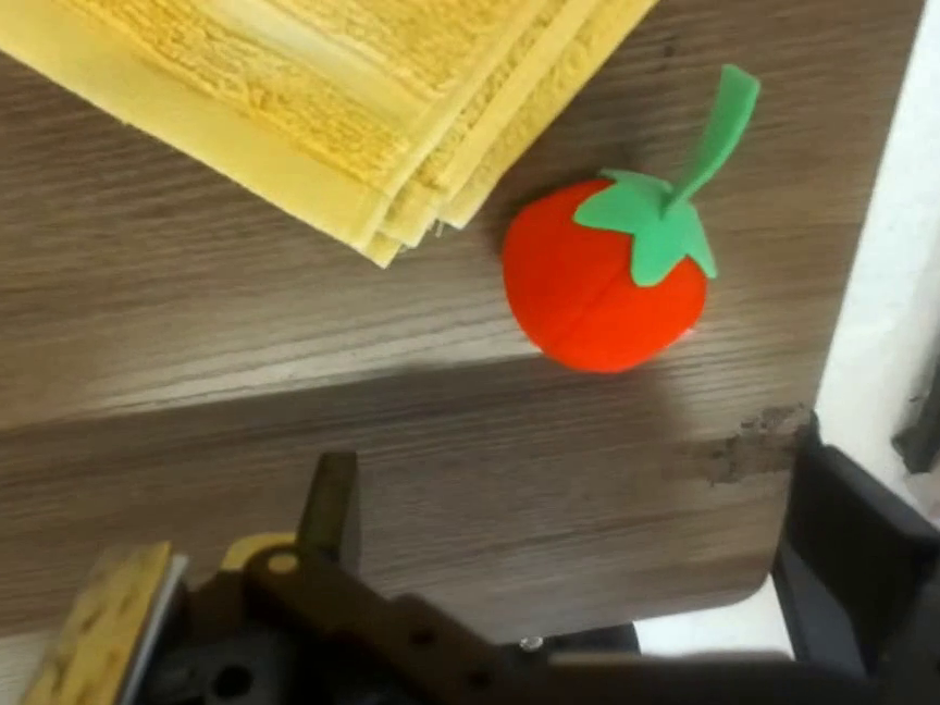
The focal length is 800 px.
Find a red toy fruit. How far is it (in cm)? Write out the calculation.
Location: (579, 287)
Edge pixels: (614, 168), (705, 298)
Span in pixels = √((705 − 614)² + (298 − 168)²) = 159 px
True span ≈ 4.2 cm
Depth = focal length × true span / span in pixels = 800 × 4.2 / 159 = 21.1 cm
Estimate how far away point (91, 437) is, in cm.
24.6
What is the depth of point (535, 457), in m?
0.277
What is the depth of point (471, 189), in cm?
20.8
